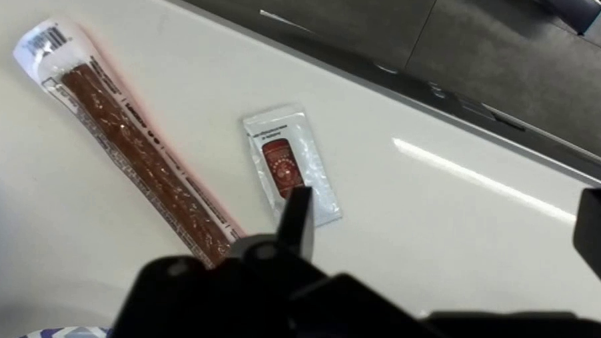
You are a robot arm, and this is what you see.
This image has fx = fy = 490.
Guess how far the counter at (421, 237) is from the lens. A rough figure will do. 29 cm
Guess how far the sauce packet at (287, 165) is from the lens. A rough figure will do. 28 cm
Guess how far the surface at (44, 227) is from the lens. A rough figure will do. 30 cm
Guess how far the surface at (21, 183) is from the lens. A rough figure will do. 29 cm
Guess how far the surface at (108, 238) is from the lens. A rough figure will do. 30 cm
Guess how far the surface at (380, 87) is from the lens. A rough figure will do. 27 cm
